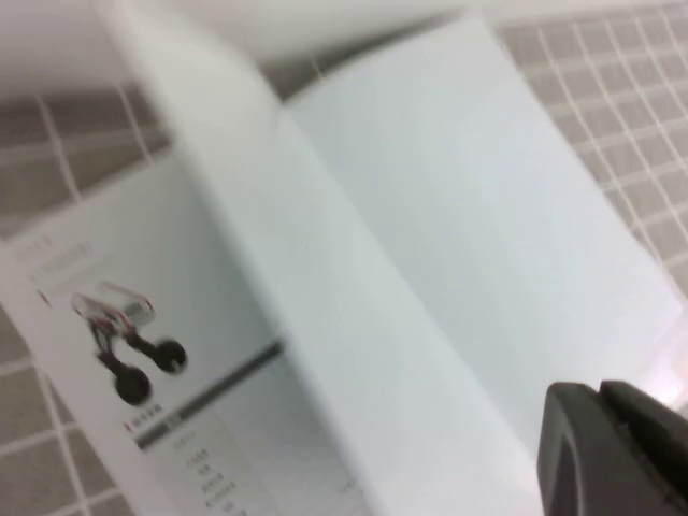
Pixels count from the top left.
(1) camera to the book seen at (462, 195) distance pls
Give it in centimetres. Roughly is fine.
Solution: 49cm
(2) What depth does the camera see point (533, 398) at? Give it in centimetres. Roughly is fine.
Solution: 45cm
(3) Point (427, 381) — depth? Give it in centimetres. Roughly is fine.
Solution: 43cm
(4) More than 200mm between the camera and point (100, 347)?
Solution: yes
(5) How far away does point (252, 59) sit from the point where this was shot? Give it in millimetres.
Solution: 481mm
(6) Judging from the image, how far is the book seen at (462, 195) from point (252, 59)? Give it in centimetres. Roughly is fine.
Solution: 19cm
